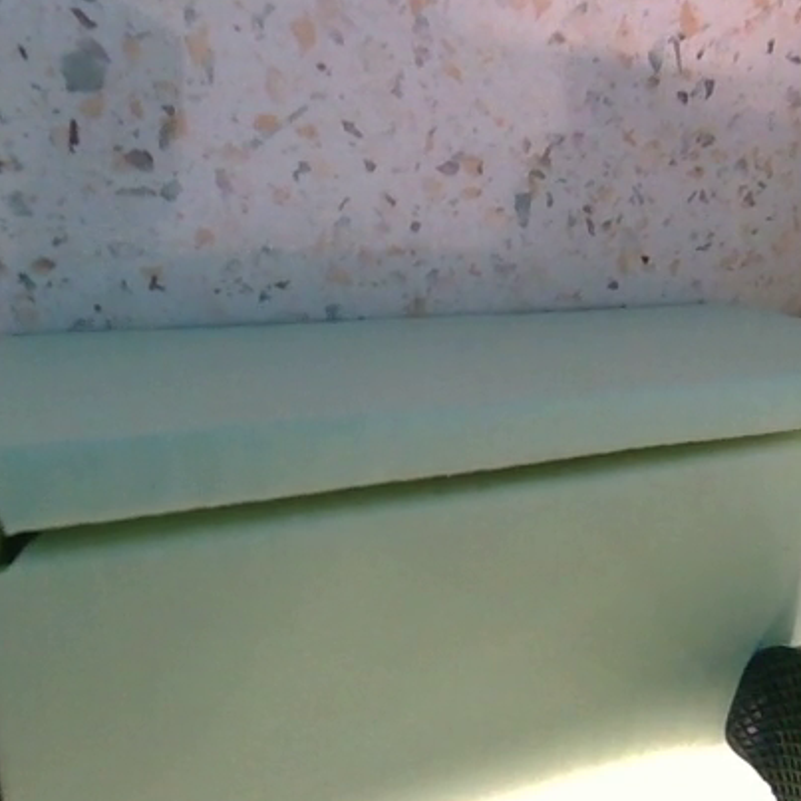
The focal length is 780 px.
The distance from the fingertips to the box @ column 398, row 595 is 2.9 centimeters.
